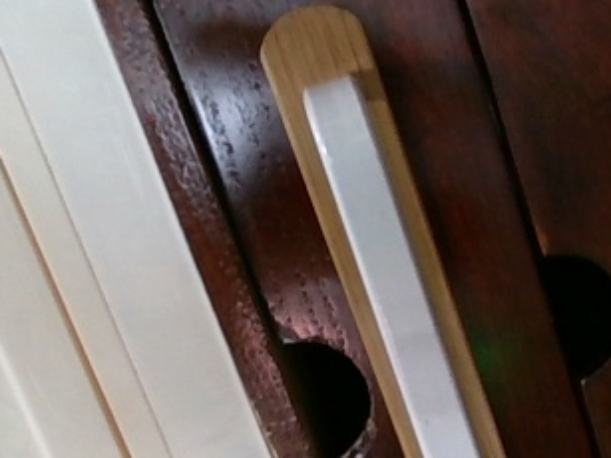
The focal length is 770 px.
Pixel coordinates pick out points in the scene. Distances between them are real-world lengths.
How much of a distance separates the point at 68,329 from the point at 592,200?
6.23 inches

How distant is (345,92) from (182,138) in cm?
5.5

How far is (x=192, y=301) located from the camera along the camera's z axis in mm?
233

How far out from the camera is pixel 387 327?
19.7 centimetres

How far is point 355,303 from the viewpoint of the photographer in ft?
0.747

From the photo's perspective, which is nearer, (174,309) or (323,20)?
(323,20)

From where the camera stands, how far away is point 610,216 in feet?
0.721

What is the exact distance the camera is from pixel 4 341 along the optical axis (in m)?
0.238

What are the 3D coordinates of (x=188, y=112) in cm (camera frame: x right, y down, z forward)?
(-3.2, -3.3, 22.1)

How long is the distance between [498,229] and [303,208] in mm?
58

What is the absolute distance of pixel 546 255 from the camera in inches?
8.84

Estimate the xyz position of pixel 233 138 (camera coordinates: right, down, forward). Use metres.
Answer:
(-0.020, -0.026, 0.222)

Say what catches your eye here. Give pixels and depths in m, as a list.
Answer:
- white loop handle [405, 311]: 0.196 m

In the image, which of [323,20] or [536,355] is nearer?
[323,20]

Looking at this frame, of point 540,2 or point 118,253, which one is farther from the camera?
point 118,253

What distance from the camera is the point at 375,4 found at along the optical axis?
0.696 feet

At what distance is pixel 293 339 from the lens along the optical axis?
0.770ft

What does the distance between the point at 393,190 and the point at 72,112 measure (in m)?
0.095
